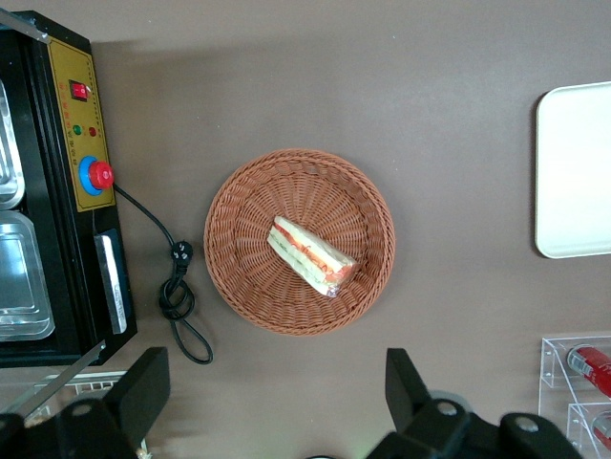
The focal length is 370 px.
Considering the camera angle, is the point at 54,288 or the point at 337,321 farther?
the point at 337,321

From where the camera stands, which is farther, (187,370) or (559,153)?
(187,370)

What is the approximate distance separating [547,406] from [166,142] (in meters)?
0.81

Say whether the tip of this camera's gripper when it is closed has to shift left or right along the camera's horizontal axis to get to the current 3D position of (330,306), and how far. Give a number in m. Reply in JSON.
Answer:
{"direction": "right", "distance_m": 0.049}

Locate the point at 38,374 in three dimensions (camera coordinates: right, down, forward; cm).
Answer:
(-50.3, 26.0, 68.7)

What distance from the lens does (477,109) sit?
567 millimetres

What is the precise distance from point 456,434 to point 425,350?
60.2 centimetres

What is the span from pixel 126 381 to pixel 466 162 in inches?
22.88

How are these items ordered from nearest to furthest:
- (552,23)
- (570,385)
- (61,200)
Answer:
(61,200)
(552,23)
(570,385)

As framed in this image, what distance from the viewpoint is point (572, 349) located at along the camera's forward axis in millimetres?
637

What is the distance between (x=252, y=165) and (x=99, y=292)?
0.29m

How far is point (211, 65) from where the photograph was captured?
572 mm

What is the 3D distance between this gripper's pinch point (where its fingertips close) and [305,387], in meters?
0.56

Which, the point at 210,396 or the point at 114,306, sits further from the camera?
the point at 210,396

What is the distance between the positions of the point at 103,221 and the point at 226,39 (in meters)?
0.34

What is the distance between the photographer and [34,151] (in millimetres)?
454

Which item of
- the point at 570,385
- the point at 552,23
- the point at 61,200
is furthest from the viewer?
the point at 570,385

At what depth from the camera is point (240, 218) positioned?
0.60m

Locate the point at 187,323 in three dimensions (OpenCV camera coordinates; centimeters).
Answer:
(-21.2, 15.6, 64.9)

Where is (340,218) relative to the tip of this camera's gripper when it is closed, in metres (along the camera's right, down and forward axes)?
(0.064, -0.078, 0.429)

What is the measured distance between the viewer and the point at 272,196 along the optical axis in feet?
1.94

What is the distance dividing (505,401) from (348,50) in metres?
0.66

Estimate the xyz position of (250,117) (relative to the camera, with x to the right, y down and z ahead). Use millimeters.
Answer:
(-91, -185, 584)

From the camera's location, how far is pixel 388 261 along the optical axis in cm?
56.1

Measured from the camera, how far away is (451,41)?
55.0cm

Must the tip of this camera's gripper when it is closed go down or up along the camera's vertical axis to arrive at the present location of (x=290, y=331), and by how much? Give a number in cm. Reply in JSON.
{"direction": "down", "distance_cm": 10.3}

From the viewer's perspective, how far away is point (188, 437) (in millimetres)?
706
